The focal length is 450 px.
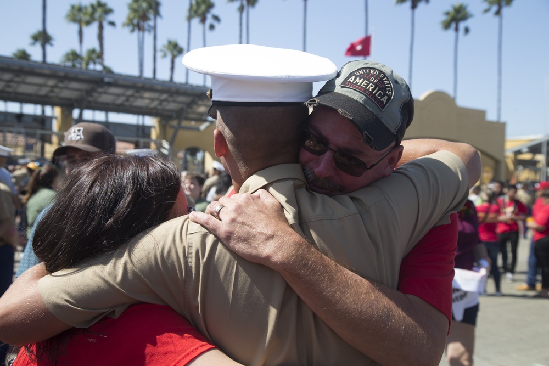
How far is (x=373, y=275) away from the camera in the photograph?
4.55 feet

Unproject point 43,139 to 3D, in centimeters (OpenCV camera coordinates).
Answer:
(-1073, -201, 2094)

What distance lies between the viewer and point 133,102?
63.1 ft

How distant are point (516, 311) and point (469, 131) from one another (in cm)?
2451

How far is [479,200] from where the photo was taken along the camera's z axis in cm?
940

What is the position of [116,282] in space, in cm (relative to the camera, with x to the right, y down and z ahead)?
(-43, 27, 124)

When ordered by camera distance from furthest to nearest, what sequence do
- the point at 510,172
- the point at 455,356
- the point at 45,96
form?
the point at 510,172, the point at 45,96, the point at 455,356

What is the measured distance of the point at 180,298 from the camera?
131cm

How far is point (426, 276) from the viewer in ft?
5.06

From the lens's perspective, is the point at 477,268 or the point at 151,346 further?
the point at 477,268

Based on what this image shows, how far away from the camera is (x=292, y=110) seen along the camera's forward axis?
60.2 inches

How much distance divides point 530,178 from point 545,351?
29.6 metres

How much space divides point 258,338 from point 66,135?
279 centimetres

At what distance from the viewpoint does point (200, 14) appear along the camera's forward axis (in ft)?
116

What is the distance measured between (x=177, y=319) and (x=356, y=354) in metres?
0.54

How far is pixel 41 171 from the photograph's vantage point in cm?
586

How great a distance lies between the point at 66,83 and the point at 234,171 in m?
17.4

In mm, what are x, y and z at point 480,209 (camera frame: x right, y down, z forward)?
(3891, 499, 8547)

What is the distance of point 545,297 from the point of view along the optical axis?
824 cm

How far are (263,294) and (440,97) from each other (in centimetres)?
2895

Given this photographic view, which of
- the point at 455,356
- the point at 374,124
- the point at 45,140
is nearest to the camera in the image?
the point at 374,124

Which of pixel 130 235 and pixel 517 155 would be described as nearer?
pixel 130 235
